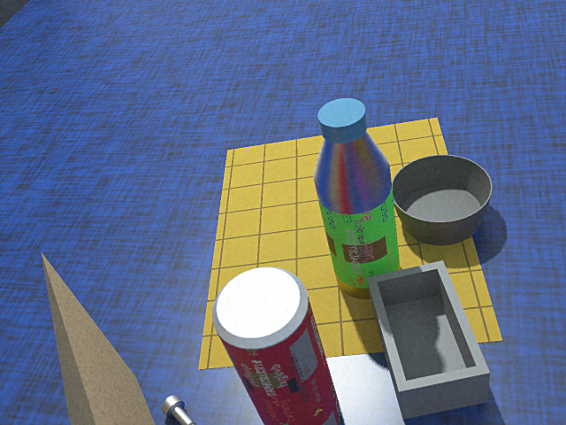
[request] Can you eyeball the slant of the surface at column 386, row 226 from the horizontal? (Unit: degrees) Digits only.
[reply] 90
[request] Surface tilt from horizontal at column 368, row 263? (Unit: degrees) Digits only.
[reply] 90
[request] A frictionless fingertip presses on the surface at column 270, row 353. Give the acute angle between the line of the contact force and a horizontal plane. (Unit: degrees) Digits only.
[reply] 0
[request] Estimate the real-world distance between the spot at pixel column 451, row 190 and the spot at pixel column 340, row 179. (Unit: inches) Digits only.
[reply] 7.0
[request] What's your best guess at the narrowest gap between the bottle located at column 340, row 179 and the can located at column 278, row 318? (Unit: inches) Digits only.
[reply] 3.0
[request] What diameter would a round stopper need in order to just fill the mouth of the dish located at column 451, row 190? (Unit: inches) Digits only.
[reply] 3.1
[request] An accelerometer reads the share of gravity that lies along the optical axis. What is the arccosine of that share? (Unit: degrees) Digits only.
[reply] 47
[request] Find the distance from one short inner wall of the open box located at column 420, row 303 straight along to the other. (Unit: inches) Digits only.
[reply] 3.2
